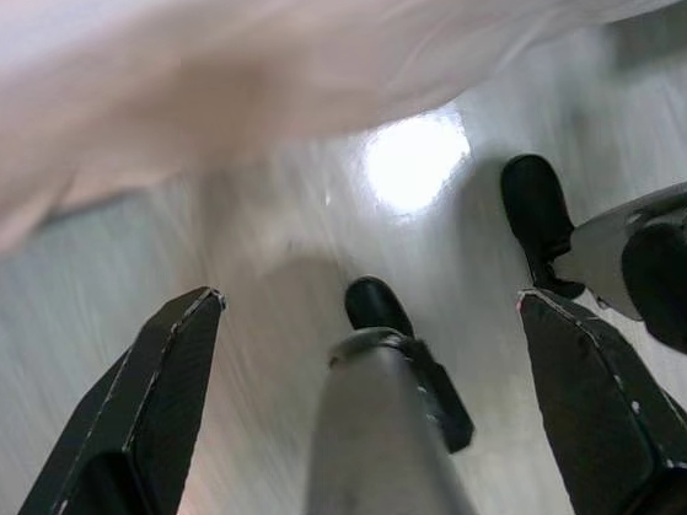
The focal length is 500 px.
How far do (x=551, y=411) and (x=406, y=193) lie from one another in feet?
1.783

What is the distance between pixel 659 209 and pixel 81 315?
644 mm

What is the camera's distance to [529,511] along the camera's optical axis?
71.7 cm

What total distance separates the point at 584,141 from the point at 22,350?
0.772 metres

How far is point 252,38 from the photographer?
244 millimetres

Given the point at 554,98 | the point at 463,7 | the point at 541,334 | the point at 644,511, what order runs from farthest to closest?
the point at 554,98
the point at 463,7
the point at 541,334
the point at 644,511

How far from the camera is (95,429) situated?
6.8 centimetres

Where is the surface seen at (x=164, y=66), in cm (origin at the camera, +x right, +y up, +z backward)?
(-8.8, 9.4, -24.5)

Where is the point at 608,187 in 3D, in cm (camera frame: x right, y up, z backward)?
(33.7, 8.9, -63.4)

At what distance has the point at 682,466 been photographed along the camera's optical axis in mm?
64

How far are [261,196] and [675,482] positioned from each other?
58.3cm

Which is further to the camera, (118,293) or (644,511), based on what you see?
(118,293)

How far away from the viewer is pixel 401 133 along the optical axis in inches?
24.05

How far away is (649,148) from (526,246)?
0.652 ft

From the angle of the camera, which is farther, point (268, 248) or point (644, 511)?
point (268, 248)

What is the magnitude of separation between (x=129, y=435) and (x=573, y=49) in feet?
2.196

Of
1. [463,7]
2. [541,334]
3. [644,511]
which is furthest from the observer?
[463,7]

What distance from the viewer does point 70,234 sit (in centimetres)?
62.5

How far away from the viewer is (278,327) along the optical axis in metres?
0.655

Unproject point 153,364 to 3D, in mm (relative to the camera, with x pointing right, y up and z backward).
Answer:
(-30, -17, -78)

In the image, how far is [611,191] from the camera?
25.00 inches

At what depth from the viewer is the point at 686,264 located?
295 millimetres

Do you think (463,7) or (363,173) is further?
(363,173)
